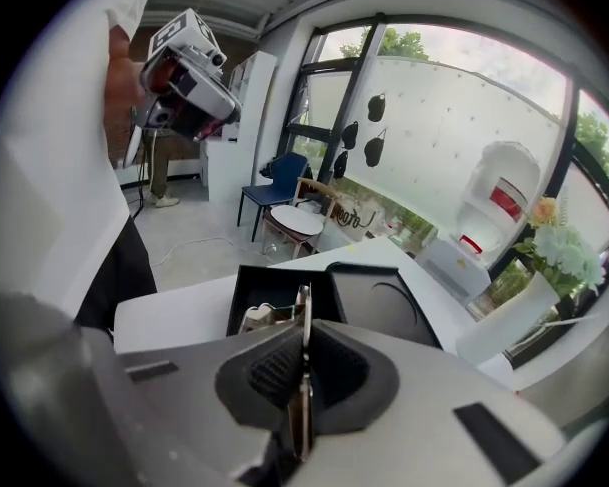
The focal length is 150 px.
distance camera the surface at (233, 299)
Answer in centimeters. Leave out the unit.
15.1
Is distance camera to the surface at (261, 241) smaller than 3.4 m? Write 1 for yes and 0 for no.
1
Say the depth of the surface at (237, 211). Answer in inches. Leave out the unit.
70.6
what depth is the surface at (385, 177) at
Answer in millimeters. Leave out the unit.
1114
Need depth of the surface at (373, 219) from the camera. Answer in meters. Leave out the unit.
1.157
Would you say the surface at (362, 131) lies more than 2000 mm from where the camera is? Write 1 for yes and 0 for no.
0
